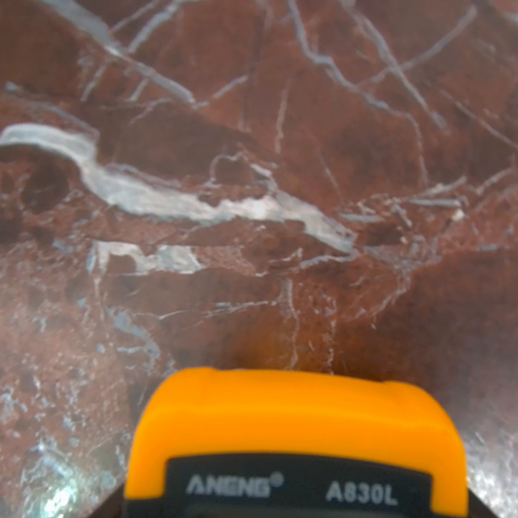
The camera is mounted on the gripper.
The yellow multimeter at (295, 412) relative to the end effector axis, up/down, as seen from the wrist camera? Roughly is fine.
Up: 0.04 m
